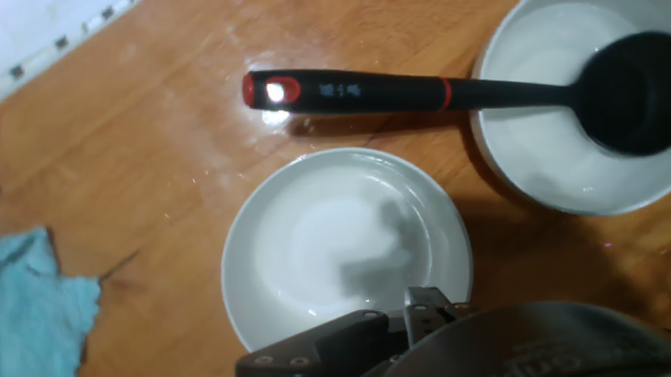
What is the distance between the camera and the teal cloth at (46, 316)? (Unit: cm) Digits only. 41.4
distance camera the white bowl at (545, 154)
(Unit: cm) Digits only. 40.9
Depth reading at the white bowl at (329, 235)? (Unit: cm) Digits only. 41.3
